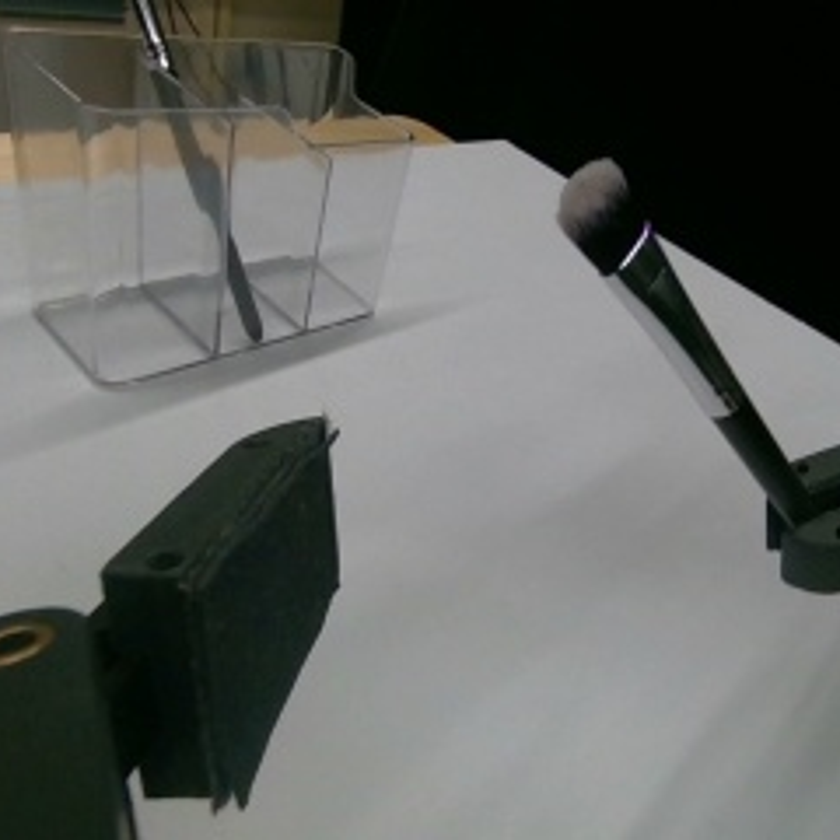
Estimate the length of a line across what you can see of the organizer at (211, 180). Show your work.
Actual span ≈ 13.2 cm
Edges: (22, 206), (397, 206)
Span in the image = 397 − 22 = 375 px
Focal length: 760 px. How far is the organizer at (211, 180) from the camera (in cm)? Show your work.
Distance from the camera = focal length × actual span ÷ span in the image = 760 × 13.2 ÷ 375 = 26.8 cm
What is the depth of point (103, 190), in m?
0.22
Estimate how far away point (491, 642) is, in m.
0.23
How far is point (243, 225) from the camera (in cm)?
26.7
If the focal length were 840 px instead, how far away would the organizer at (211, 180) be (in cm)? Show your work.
Distance from the camera = focal length × actual span ÷ span in the image = 840 × 13.2 ÷ 375 = 29.6 cm
